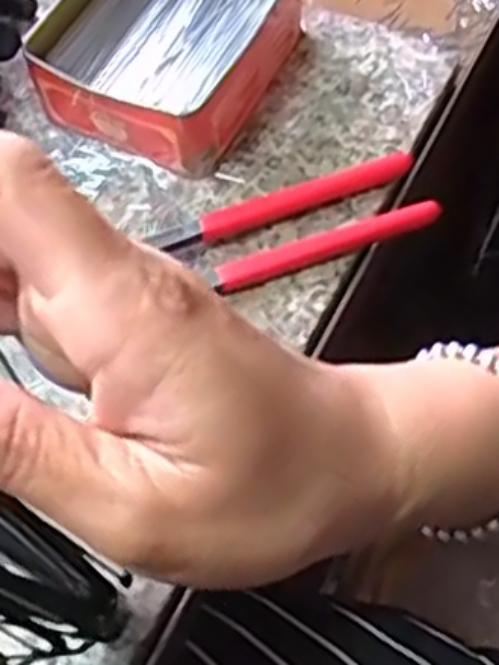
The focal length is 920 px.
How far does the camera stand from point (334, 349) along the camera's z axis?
115.9 centimetres

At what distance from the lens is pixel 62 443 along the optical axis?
182 mm

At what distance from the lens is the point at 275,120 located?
1.523 ft

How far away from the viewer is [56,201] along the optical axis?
0.175 m

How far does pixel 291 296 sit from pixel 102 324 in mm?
247

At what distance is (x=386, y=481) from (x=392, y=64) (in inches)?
12.48

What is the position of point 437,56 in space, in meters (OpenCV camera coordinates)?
(0.099, -0.146, 0.475)

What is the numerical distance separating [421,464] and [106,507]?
7.8 cm

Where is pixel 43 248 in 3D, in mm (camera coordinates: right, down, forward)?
(-39, -16, 174)

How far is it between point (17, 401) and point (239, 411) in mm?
43

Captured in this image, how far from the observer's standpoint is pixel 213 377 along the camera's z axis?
0.181 meters

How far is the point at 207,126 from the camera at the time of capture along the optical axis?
431mm

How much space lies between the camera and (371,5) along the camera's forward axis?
533 mm

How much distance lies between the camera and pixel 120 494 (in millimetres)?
182

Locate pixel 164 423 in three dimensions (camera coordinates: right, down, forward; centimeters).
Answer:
(-1.6, 1.7, 18.1)

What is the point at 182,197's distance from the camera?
446 millimetres
